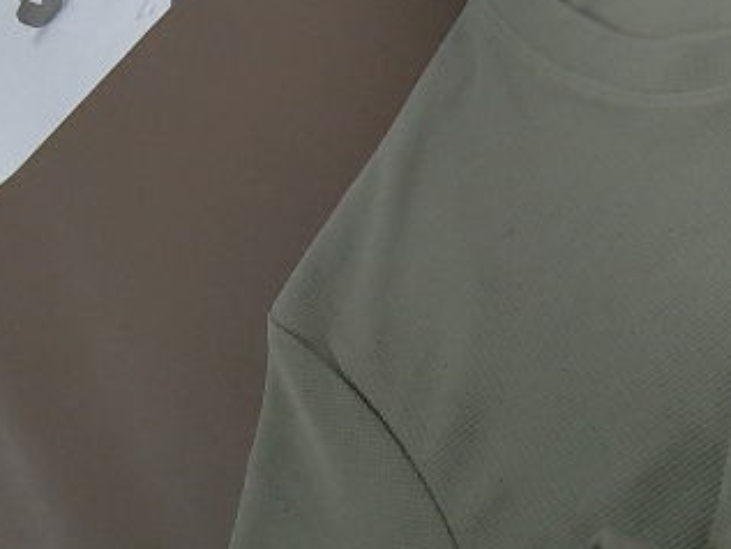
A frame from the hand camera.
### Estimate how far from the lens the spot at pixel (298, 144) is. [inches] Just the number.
17.0

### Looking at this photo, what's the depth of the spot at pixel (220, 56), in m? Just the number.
0.466

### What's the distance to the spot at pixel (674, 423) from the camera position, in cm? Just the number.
32.6

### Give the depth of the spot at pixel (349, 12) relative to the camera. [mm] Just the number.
434

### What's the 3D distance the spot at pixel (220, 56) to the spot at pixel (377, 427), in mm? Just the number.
184

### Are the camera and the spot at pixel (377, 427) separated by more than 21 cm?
yes

